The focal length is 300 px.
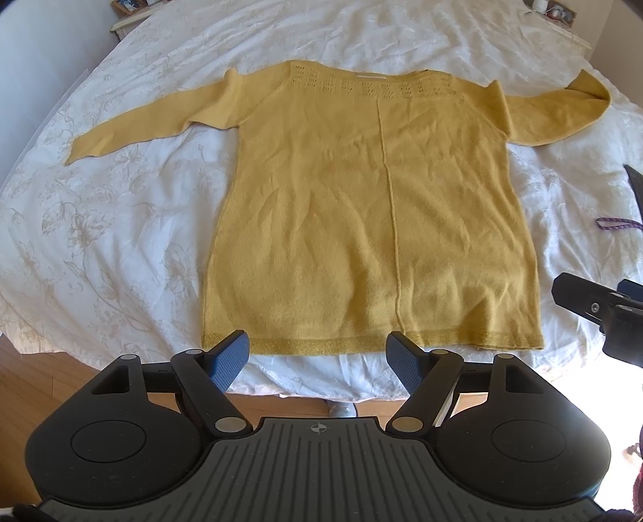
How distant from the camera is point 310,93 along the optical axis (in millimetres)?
423

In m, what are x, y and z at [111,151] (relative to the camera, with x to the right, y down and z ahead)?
(-0.363, -0.204, 0.399)

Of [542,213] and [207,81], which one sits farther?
[207,81]

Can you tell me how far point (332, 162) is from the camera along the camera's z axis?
362mm

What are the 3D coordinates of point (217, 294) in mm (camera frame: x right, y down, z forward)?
(-108, 27, 305)

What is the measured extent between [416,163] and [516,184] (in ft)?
0.483

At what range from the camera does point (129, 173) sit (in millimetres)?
375

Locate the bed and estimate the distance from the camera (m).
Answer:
[121, 225], 0.331 m

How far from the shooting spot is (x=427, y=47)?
0.484m

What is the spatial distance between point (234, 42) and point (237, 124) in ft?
1.071

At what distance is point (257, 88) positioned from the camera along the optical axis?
1.432 feet

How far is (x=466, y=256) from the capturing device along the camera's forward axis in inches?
12.01

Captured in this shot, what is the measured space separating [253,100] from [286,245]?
281mm

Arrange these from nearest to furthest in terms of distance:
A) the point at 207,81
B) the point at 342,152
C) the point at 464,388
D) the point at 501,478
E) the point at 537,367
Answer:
the point at 501,478 < the point at 464,388 < the point at 537,367 < the point at 342,152 < the point at 207,81

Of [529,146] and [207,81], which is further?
[207,81]

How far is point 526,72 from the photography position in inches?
17.43

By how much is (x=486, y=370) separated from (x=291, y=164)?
0.338 metres

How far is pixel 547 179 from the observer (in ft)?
1.121
